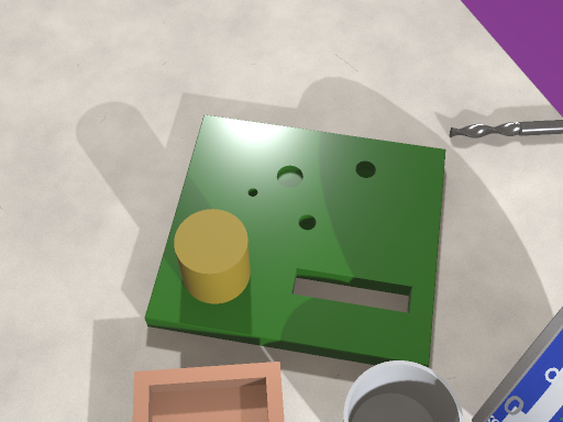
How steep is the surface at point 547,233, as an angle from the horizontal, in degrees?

0 deg

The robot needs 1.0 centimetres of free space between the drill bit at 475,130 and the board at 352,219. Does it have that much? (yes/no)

yes

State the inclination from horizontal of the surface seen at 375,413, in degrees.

0 deg

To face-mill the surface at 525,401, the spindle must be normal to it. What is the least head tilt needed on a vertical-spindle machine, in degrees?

48 deg

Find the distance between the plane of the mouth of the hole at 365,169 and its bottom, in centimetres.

0.8 centimetres

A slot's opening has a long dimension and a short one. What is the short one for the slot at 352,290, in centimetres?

1.5 centimetres

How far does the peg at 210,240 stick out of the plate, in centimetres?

3.5 centimetres

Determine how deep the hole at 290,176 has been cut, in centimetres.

0.3 centimetres

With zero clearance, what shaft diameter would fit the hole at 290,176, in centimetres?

1.5 centimetres

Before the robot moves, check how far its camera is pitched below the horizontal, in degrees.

59 deg

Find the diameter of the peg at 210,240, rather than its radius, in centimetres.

3.6 centimetres

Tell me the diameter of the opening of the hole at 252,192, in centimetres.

0.6 centimetres

